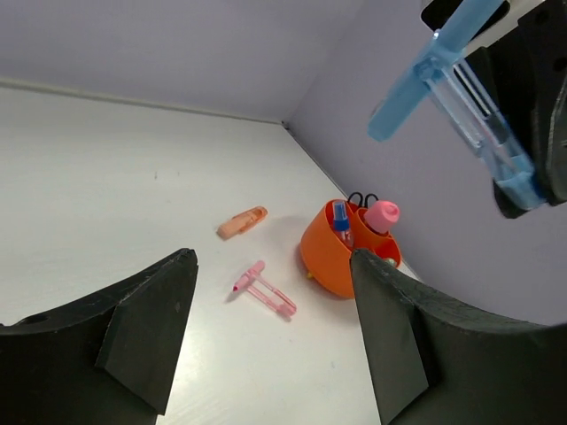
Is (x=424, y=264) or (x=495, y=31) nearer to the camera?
(x=495, y=31)

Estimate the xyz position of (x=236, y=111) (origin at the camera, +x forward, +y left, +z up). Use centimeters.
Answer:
(85.4, 12.1, 26.3)

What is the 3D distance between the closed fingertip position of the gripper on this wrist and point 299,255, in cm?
42.7

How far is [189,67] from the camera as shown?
27.22 inches

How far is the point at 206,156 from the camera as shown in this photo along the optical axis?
638 millimetres

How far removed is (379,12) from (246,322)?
762 millimetres

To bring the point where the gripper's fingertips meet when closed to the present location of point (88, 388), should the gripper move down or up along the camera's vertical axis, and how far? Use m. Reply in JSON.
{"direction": "down", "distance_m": 0.019}

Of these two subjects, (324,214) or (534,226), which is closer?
(324,214)

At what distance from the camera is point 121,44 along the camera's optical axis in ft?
1.927

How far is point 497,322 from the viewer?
0.067 metres

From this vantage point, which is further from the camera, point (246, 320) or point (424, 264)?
point (424, 264)

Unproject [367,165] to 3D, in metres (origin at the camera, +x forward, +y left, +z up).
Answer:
(0.856, -0.200, 0.129)

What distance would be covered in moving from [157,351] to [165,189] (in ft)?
1.438

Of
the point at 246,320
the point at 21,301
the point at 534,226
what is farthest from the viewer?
the point at 534,226

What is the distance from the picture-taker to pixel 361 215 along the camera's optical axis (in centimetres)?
53.9

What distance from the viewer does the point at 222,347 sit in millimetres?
382

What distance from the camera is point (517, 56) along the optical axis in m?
0.201

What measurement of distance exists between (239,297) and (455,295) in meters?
0.528

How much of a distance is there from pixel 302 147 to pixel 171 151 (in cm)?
42.8

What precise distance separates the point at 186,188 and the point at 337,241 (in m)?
0.248

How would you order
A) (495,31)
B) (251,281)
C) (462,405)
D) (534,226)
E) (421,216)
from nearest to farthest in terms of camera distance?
1. (462,405)
2. (495,31)
3. (251,281)
4. (534,226)
5. (421,216)

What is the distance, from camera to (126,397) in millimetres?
86

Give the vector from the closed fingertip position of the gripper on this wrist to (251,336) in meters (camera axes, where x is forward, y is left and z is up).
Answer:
(0.263, 0.036, -0.125)

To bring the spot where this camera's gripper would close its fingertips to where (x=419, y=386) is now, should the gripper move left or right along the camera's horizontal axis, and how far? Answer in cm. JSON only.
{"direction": "right", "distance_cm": 3.5}

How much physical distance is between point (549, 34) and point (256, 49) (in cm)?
66.3

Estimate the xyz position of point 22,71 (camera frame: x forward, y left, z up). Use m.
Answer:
(0.532, 0.409, 0.227)

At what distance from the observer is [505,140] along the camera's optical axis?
0.135m
